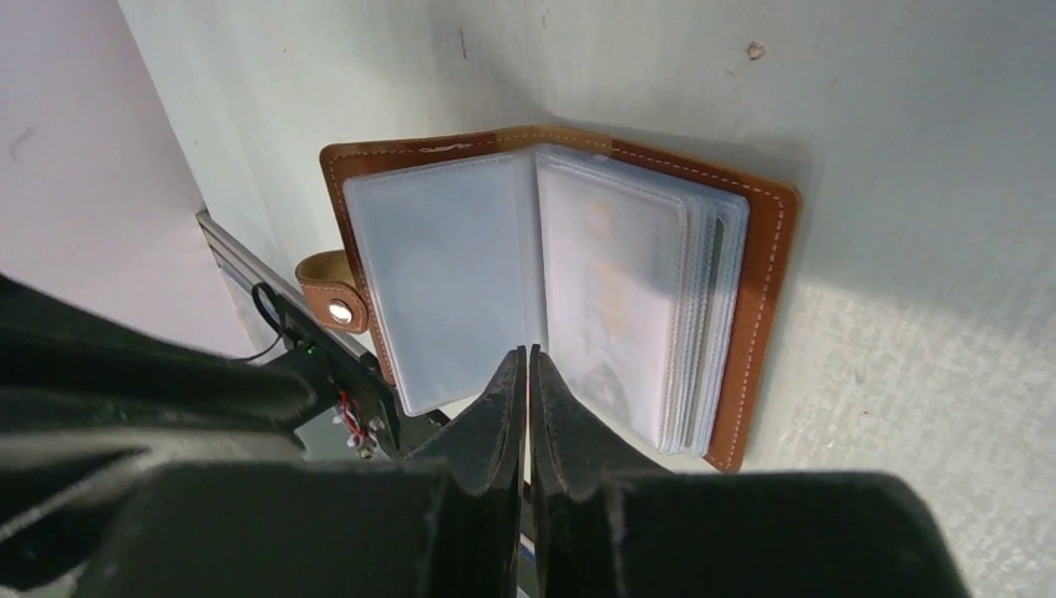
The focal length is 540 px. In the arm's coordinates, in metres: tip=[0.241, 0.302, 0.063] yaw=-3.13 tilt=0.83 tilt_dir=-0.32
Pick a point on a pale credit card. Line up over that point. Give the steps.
Pale credit card: pixel (610, 299)
Where the gripper would land: (612, 301)
Offset right in the image: about -0.001 m
Offset up in the image: about 0.000 m
Image right, in the arm's axes = (cos(yaw), sin(yaw)) = (cos(-3.13), sin(-3.13)) = (-1.000, -0.012)
Image up, in the arm's axes = (-sin(yaw), cos(yaw)) = (0.012, -1.000)
Move = offset right * image right + offset up * image up = -0.001 * (-1.000, -0.012) + 0.000 * (0.012, -1.000) = (0.001, 0.000) m
Goal = tip + move = (0.241, 0.302) + (0.001, 0.000) = (0.242, 0.302) m
Length of the move = sqrt(0.001^2 + 0.000^2) = 0.001 m
Already lined up (within 0.02 m)? 0.001 < 0.02, so yes
